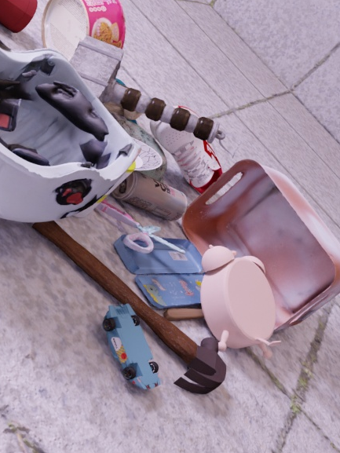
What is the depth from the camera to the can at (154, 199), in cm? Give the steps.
Opposite edges: (121, 183), (184, 212)
Actual size across the view ~ 11.5 cm
Size in pixels = sqrt((184 - 121)**2 + (212 - 183)**2) = 69 px
Focal length ~ 720 px
Depth = focal length * actual size / size in pixels = 720 * 11.5 / 69 = 120.0 cm
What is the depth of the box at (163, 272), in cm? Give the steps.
Opposite edges: (118, 256), (201, 256)
Actual size across the view ~ 12.5 cm
Size in pixels = 201 - 118 = 83 px
Depth = focal length * actual size / size in pixels = 720 * 12.5 / 83 = 108.4 cm
